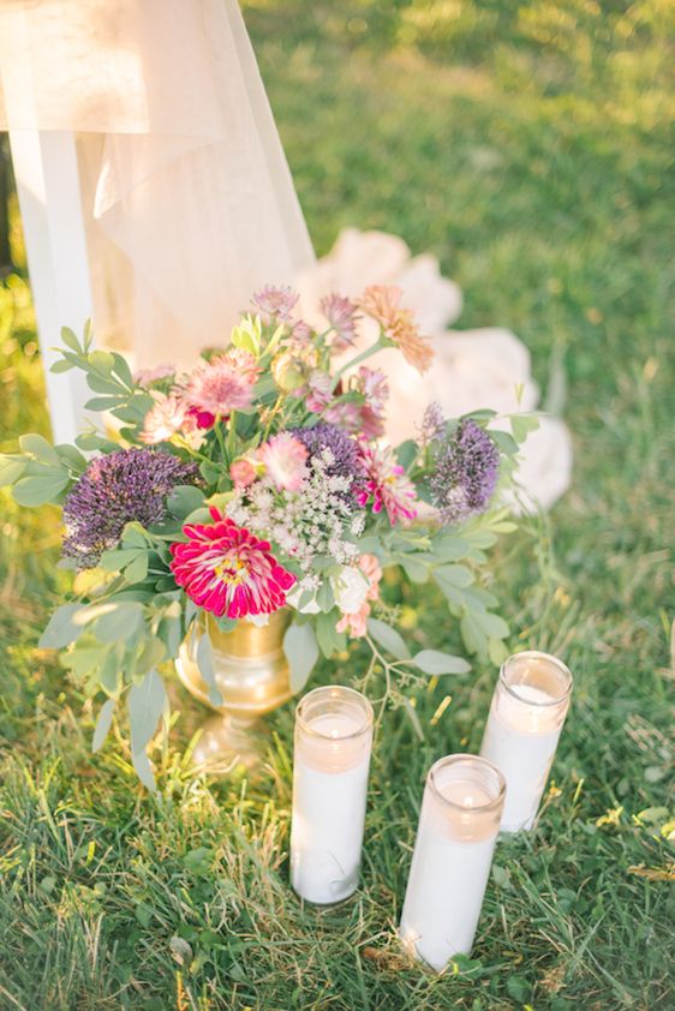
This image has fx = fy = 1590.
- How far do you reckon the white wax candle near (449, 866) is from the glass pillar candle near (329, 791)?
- 0.4 feet
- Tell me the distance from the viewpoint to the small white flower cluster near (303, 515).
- 4.2 feet
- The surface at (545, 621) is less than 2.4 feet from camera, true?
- no
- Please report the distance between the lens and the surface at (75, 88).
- 4.7 feet
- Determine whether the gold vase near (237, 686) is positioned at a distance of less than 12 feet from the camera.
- yes
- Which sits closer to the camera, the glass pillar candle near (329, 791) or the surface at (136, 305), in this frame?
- the glass pillar candle near (329, 791)
